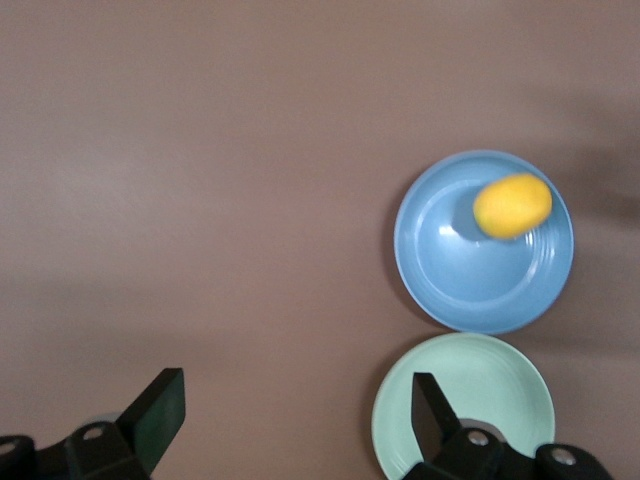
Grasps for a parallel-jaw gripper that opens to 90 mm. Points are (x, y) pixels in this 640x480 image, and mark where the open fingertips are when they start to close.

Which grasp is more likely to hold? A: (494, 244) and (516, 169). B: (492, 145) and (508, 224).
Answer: A

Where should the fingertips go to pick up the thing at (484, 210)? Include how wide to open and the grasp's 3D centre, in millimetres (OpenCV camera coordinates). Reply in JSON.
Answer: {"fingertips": [[499, 168], [518, 246]], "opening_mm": 77, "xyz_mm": [179, -36, 371]}

